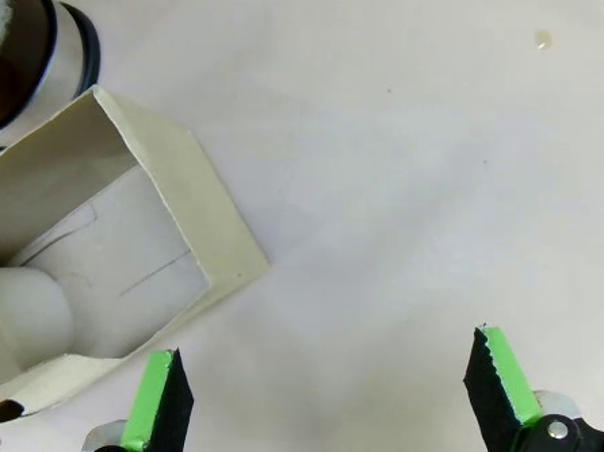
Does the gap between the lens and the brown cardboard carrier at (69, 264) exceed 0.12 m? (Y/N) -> Y
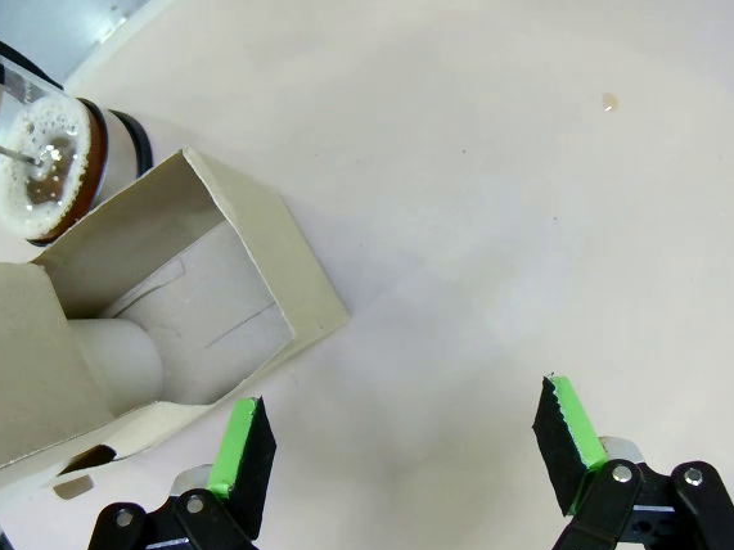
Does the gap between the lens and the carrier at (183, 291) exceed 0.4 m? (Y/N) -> N
